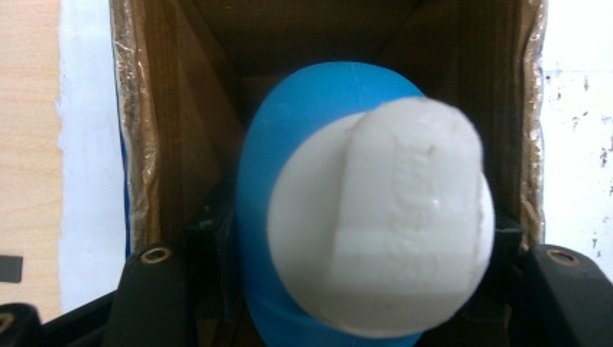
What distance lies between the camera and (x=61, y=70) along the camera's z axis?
236mm

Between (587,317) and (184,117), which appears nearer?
(587,317)

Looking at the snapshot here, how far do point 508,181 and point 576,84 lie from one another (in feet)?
0.789

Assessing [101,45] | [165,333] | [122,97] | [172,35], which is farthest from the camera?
[101,45]

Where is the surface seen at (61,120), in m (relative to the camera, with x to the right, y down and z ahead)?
(-0.189, -0.041, 0.239)

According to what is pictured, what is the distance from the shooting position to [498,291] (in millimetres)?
74

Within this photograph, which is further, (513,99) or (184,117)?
(184,117)

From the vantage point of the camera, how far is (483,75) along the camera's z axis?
0.089m

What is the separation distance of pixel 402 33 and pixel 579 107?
0.672ft

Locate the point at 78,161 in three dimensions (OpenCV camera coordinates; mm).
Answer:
(-174, -10, 238)

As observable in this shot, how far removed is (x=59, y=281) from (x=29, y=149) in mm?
106

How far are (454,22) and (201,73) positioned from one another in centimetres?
9.2

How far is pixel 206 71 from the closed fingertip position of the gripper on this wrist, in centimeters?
7.2

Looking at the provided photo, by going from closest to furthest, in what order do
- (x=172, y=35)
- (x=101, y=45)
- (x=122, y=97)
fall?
(x=122, y=97) → (x=172, y=35) → (x=101, y=45)

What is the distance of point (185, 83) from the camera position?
0.333ft

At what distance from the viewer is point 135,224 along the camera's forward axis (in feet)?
0.228

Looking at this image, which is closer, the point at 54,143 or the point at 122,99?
the point at 122,99

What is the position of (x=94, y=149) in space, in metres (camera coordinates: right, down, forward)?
(-0.162, -0.019, 0.237)

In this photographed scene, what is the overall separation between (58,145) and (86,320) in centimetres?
23.4

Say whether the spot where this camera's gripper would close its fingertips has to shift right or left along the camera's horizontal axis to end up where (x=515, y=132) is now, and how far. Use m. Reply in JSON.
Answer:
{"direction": "right", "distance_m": 0.042}

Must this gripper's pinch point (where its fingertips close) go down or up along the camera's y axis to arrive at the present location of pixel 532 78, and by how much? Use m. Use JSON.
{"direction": "up", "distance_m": 0.030}

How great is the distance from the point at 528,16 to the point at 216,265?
0.307 ft

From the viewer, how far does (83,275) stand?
24.2cm

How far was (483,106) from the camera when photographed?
90 mm

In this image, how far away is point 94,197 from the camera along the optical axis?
23.9 cm

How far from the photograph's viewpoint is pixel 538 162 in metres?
0.075

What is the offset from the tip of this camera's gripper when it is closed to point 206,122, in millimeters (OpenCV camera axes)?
(-49, -28, 10)
